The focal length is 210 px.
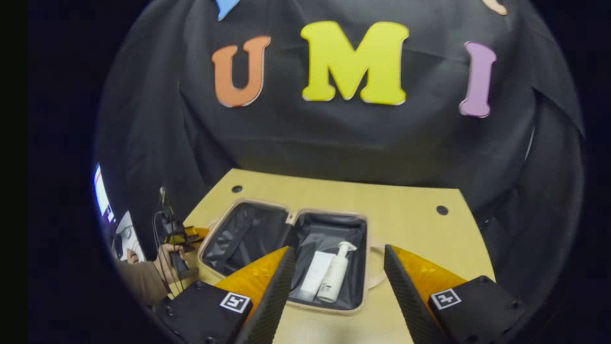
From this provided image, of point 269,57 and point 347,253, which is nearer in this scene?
point 347,253

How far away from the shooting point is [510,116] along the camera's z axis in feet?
1.44

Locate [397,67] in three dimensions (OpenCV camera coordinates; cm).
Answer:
(28.9, -39.4, 53.3)

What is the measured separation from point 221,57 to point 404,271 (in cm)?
102.1

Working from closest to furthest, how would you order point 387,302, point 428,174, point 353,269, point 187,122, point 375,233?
point 387,302
point 353,269
point 375,233
point 428,174
point 187,122

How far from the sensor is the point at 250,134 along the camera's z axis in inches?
35.36

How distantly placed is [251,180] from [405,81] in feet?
2.55

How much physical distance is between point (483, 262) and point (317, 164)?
777mm

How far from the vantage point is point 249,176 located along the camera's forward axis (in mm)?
934

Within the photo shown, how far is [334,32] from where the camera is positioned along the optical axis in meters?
0.53

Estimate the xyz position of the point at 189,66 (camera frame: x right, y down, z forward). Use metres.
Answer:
(-0.650, -0.608, 0.801)

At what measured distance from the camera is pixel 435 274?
0.09m

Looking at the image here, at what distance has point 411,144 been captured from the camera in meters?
0.67

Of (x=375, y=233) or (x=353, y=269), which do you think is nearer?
(x=353, y=269)

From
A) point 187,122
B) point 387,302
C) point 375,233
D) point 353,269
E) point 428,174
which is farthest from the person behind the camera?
point 187,122

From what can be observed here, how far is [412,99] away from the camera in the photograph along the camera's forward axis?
573mm

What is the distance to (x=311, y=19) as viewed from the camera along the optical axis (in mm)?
527

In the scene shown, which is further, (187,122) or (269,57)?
(187,122)

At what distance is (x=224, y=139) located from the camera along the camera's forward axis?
0.97m

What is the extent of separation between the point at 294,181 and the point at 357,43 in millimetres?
668

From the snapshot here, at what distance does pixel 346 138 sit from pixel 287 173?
354 mm

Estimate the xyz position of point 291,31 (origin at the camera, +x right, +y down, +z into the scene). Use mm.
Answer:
(-83, -588, 582)

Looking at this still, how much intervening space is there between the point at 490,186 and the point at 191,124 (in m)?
1.58
